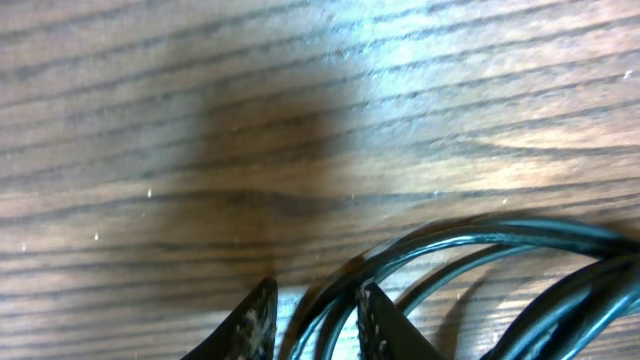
Q1. Give me the depth of the spot at pixel column 163, row 117. Measure in mm.
A1. 83 mm.

Q2. Say whether the spot at pixel column 239, row 229 is located less than 200 mm from the camera that shot this. Return a boolean.
A2. True

Q3. how far away is the spot at pixel column 97, row 195 from the camera in this shot
Measure in mm.
A3. 86 mm.

Q4. Can you tell how far the spot at pixel column 448, row 179 is from the camera? Measure in mm.
A4. 93 mm.

Q5. How far from the camera would you say the spot at pixel column 397, row 203 is? Measure in mm.
A5. 93 mm.

